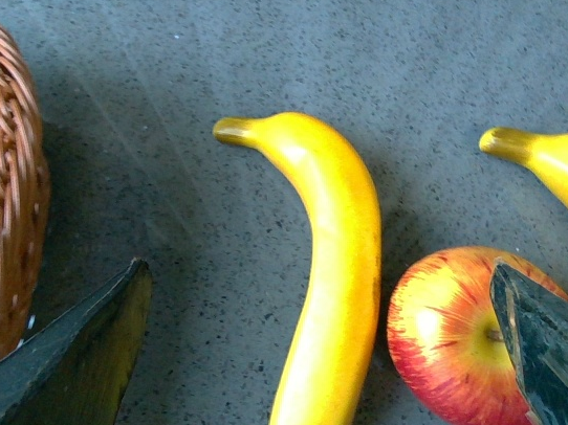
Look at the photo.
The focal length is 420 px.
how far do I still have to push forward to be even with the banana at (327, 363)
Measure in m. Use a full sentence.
The along-axis distance from the fingertips to the banana at (327, 363) works out to 0.04 metres.
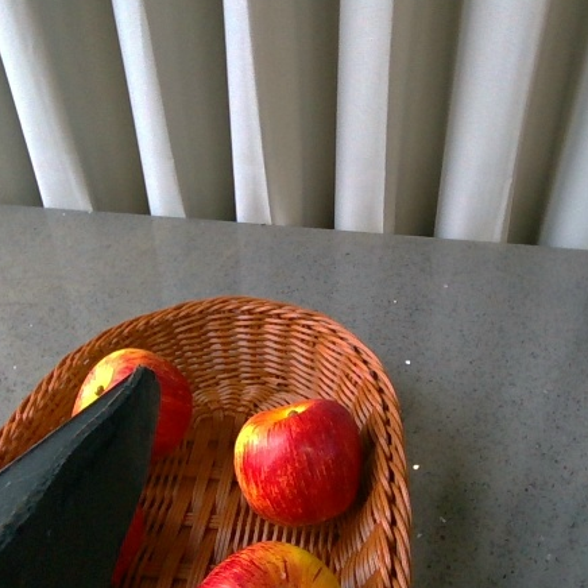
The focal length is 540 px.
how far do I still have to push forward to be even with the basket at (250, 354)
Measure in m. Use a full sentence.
The along-axis distance from the fingertips to the basket at (250, 354) works out to 0.27 metres.
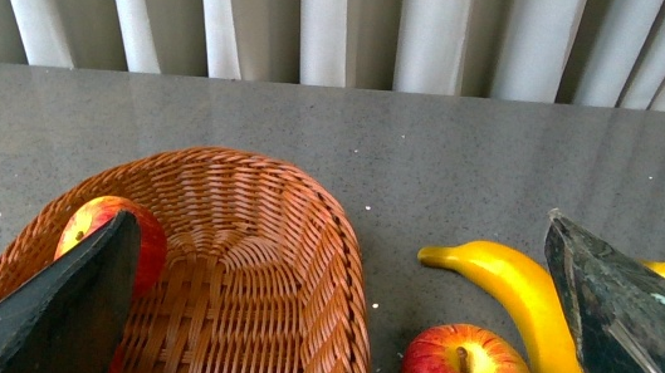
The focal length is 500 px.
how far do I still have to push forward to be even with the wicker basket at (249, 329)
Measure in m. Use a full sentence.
The along-axis distance from the fingertips to the wicker basket at (249, 329) works out to 0.15 metres.
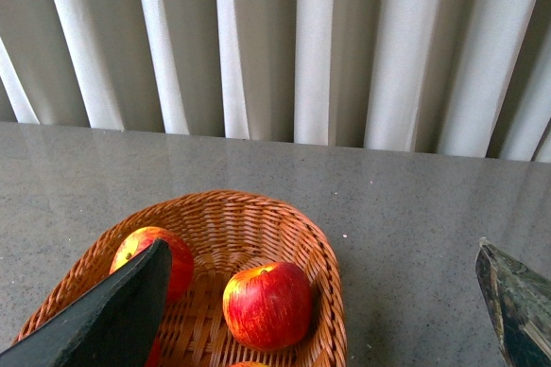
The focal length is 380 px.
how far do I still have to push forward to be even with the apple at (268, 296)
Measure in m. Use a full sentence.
The along-axis distance from the fingertips to the apple at (268, 296) works out to 0.12 metres.
